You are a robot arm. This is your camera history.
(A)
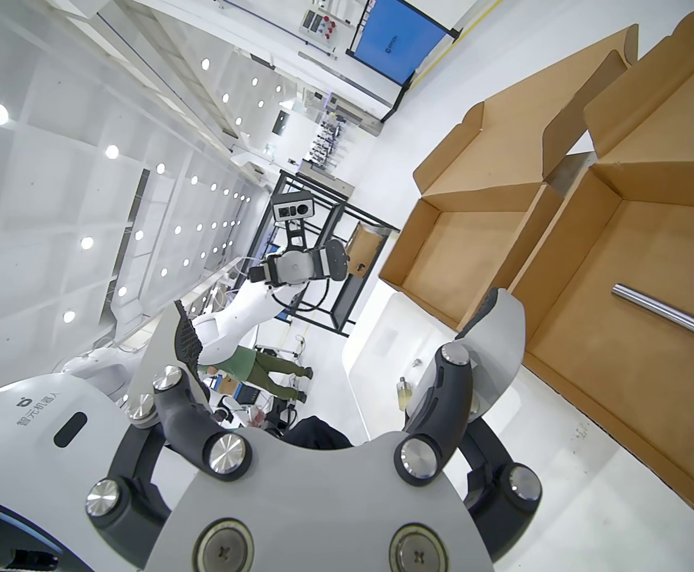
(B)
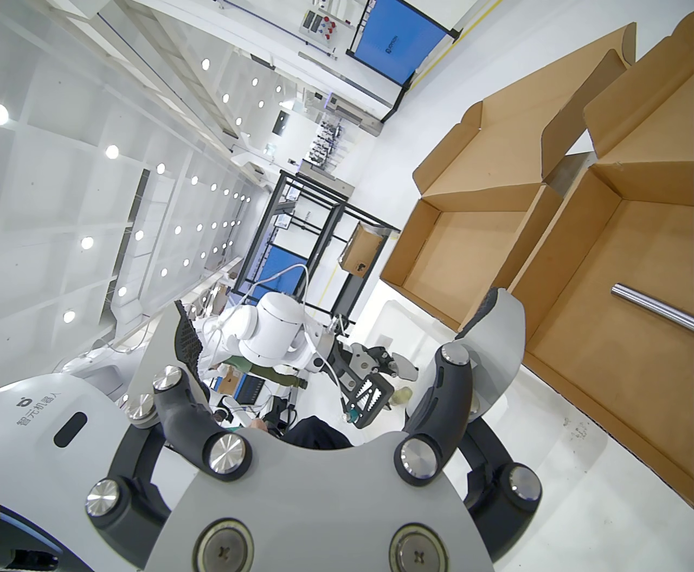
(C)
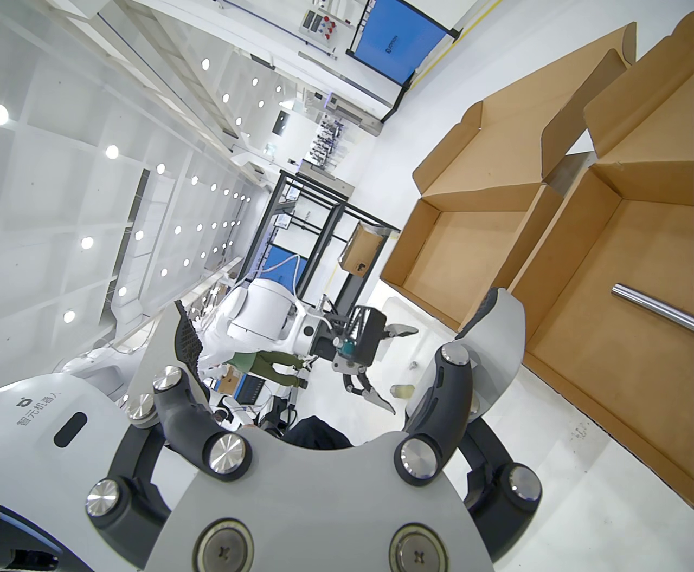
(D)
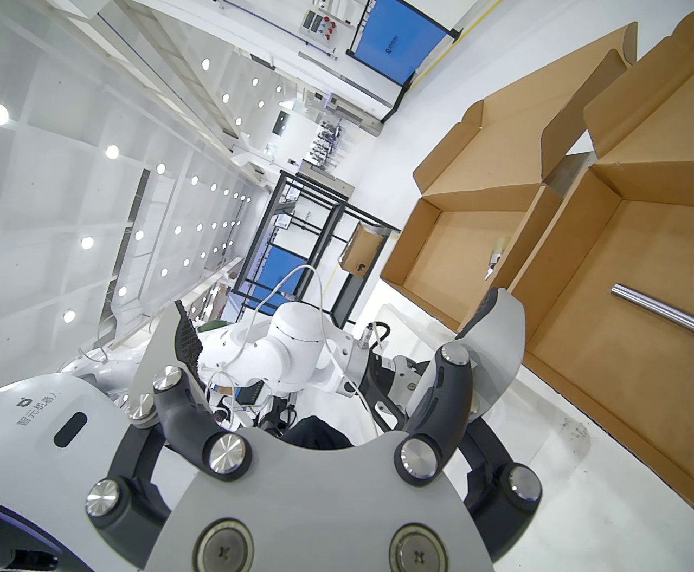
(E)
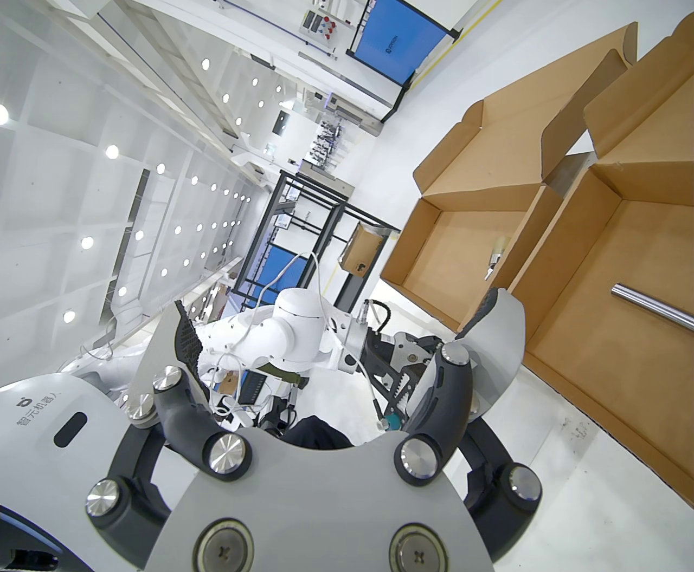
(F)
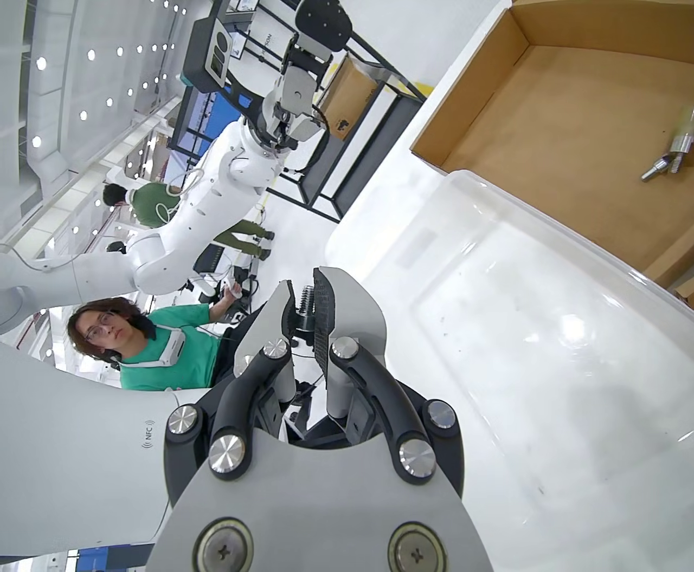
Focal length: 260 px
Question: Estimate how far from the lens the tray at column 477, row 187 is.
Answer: The camera is 34cm from the tray at column 477, row 187.

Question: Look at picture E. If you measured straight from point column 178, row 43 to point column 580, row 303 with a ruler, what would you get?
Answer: Roughly 514cm.

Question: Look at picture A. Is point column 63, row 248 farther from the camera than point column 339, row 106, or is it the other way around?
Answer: Point column 339, row 106, I'd say.

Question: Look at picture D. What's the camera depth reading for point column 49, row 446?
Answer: I'd estimate 33cm.

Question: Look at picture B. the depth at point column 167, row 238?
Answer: Approximately 492cm.

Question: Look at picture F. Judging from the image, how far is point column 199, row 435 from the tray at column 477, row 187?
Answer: Best guess: 39cm.

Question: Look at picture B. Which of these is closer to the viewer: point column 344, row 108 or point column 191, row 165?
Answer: It looks like point column 344, row 108 is nearer.

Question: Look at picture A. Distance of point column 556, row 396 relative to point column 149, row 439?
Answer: About 36cm.

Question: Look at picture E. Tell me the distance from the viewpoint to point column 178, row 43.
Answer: I'd estimate 342cm.

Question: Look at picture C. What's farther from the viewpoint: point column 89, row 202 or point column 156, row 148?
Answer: Point column 156, row 148, I'd say.

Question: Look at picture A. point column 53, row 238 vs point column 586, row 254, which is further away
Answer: Probably point column 53, row 238.

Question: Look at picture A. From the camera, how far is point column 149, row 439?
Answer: Roughly 7cm.

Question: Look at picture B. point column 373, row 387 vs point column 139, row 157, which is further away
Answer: Point column 139, row 157 is more distant.

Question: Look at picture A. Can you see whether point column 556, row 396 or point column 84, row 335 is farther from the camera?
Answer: I'd go with point column 84, row 335.

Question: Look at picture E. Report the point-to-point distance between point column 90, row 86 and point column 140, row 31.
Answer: My estimate is 108cm.

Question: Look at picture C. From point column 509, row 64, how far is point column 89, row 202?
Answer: 473cm or so.

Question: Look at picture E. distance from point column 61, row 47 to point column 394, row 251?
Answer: About 409cm, straight-line.

